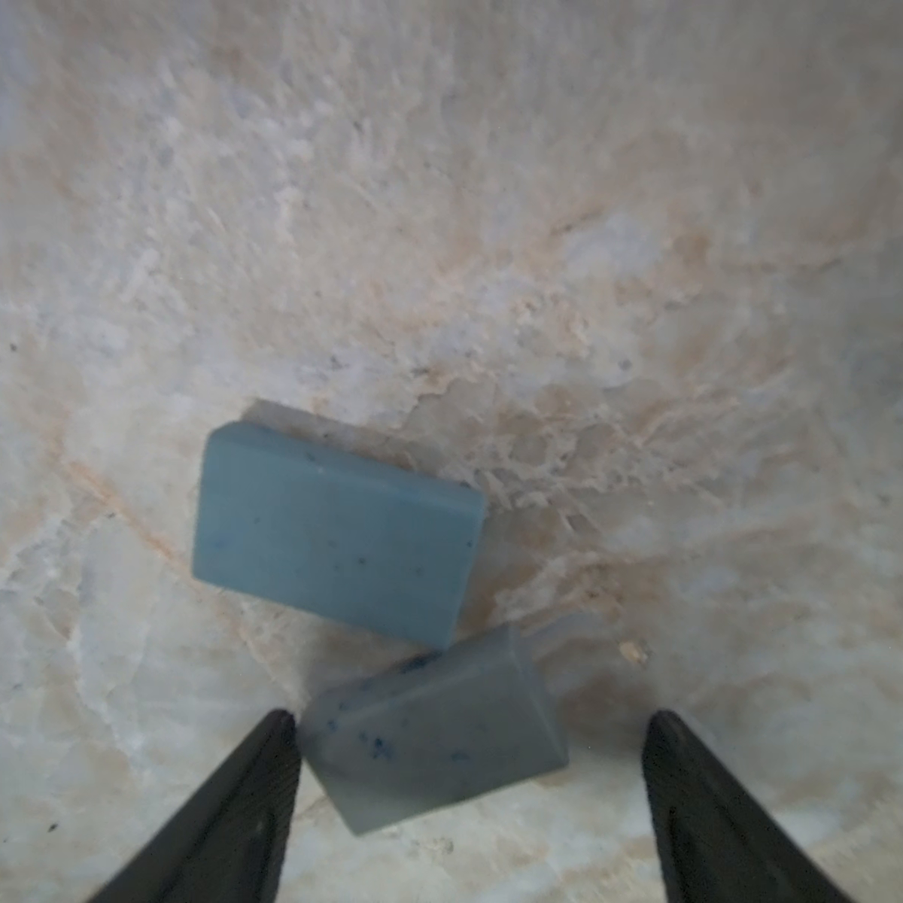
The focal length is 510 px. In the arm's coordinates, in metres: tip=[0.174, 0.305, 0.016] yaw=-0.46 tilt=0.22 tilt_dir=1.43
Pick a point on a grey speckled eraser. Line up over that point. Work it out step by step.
Grey speckled eraser: at (435, 743)
Going straight down, the gripper lands at: (478, 740)
Gap right in the image ~ -0.008 m
Gap up in the image ~ 0.002 m
Image right, in the arm's axes = (cos(yaw), sin(yaw)) = (cos(-0.46), sin(-0.46)) = (0.896, -0.444)
Image up, in the arm's axes = (-sin(yaw), cos(yaw)) = (0.444, 0.896)
Move = gap right * image right + gap up * image up = -0.008 * (0.896, -0.444) + 0.002 * (0.444, 0.896) = (-0.006, 0.005) m
New position = tip + move = (0.174, 0.305) + (-0.006, 0.005) = (0.168, 0.310) m
Distance to move = sqrt((-0.006)**2 + 0.005**2) = 0.008 m
Lined up already (within 0.02 m)? 0.008 < 0.02, so yes
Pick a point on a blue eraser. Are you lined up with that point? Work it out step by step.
Blue eraser: at (331, 533)
Going straight down, the gripper lands at: (478, 740)
Gap right in the image ~ -0.024 m
Gap up in the image ~ 0.041 m
Image right, in the arm's axes = (cos(yaw), sin(yaw)) = (cos(-0.46), sin(-0.46)) = (0.896, -0.444)
Image up, in the arm's axes = (-sin(yaw), cos(yaw)) = (0.444, 0.896)
Move = gap right * image right + gap up * image up = -0.024 * (0.896, -0.444) + 0.041 * (0.444, 0.896) = (-0.003, 0.047) m
New position = tip + move = (0.174, 0.305) + (-0.003, 0.047) = (0.171, 0.352) m
Distance to move = sqrt((-0.003)**2 + 0.047**2) = 0.047 m
Lined up (within 0.02 m)? 0.047 >= 0.02, so no
